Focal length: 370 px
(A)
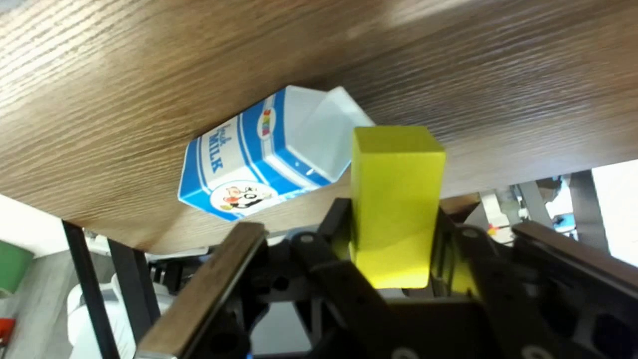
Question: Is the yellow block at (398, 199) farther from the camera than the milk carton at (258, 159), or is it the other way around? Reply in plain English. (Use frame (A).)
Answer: Of the yellow block at (398, 199) and the milk carton at (258, 159), the more remote from the camera is the milk carton.

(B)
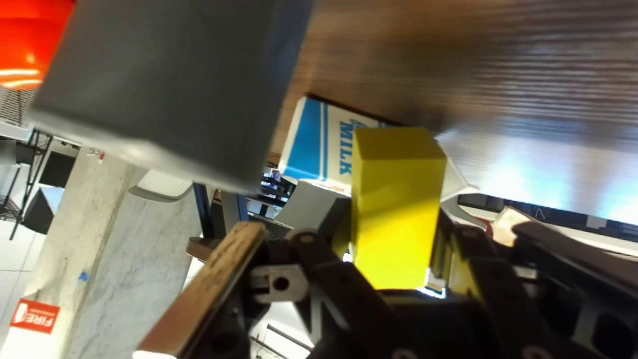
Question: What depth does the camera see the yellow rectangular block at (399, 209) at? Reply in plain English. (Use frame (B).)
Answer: The camera's distance to the yellow rectangular block at (399, 209) comes out to 0.139 m.

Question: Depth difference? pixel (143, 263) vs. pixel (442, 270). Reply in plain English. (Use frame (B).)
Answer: The additional distance from the camera to pixel (143, 263), beyond pixel (442, 270), is 3.105 m.

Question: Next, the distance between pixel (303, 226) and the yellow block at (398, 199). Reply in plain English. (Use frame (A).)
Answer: Straight-line distance, pixel (303, 226) to the yellow block at (398, 199): 0.200 m.

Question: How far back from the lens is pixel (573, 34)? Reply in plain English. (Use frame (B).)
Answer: The z-distance from the camera to pixel (573, 34) is 0.091 m.

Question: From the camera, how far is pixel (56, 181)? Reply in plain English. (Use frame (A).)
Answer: The z-distance from the camera to pixel (56, 181) is 0.258 m.

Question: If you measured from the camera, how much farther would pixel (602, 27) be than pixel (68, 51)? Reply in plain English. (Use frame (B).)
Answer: Pixel (602, 27) is more remote from the camera than pixel (68, 51) by 0.026 m.

